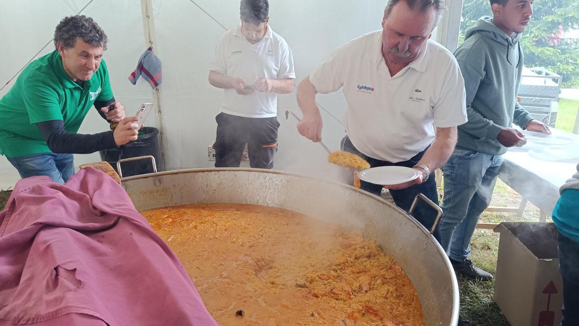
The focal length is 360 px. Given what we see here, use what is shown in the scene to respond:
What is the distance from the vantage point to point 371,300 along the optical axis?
1438 millimetres

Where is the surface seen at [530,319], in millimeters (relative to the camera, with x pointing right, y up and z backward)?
(1371, -891, -2070)

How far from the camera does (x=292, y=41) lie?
399 cm

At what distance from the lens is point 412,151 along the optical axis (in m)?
2.08

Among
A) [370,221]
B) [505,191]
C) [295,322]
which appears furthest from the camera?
[505,191]

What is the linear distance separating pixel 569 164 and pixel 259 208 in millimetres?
1951

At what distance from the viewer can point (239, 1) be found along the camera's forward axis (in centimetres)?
386

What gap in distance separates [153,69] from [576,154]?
3.94 metres

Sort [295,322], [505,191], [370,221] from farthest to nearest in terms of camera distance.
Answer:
[505,191], [370,221], [295,322]

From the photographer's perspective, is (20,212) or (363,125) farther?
(363,125)

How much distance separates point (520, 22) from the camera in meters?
2.28

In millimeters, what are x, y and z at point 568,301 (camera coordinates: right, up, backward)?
(1198, -594, -1560)

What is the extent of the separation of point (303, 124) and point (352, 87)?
0.36m

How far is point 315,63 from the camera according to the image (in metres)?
4.04

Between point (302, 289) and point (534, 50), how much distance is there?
389 centimetres

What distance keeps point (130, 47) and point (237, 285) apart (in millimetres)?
3580

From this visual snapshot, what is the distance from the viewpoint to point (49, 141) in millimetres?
2062

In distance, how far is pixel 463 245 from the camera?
2.80 m

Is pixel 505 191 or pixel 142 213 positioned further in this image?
pixel 505 191

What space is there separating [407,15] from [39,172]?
2371mm

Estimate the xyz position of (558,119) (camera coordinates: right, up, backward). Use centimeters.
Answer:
(317, 52, -429)

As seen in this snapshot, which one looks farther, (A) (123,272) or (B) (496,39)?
(B) (496,39)

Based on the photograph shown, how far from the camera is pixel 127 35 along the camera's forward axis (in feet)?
13.5
